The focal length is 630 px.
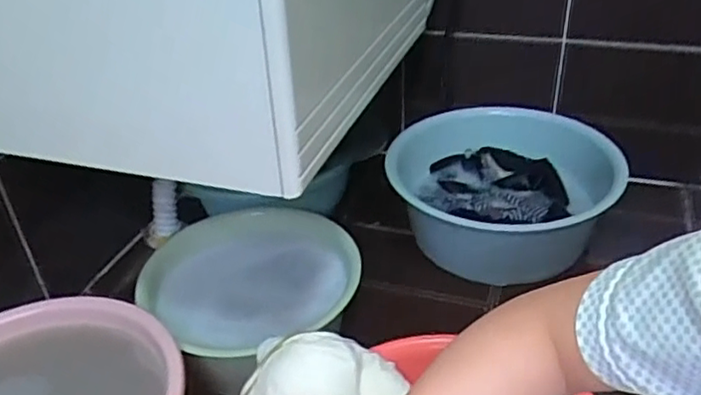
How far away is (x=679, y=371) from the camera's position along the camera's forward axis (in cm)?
27.4

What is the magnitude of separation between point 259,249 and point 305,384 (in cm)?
32.5

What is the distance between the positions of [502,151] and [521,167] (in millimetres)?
50

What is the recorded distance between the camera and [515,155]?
47.31 inches

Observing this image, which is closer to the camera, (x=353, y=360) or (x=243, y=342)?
(x=353, y=360)

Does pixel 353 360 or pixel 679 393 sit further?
pixel 353 360

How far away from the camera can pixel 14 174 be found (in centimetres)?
98.0

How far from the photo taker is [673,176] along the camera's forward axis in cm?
121.0

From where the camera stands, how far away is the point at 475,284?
1.026m

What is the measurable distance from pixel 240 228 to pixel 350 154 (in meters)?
0.252

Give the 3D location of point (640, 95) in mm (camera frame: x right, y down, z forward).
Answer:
(519, -182, 1126)

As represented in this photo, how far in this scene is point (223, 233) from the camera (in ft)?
3.175

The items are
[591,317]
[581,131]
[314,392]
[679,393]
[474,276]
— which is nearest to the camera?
[679,393]

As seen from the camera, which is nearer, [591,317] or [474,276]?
[591,317]

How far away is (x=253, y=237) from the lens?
38.06 inches

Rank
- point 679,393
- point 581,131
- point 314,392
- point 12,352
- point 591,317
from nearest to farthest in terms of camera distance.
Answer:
point 679,393, point 591,317, point 314,392, point 12,352, point 581,131

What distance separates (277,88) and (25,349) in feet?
1.600

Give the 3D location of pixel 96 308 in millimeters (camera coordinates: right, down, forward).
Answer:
(-333, 146, 825)

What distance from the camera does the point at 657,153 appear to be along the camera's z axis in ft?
3.919

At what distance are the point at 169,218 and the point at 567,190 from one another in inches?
27.69

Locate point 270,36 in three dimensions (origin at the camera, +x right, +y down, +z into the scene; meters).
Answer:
(-0.074, -0.148, 0.577)

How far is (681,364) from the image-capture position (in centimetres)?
27.1

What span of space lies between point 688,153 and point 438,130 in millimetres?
474
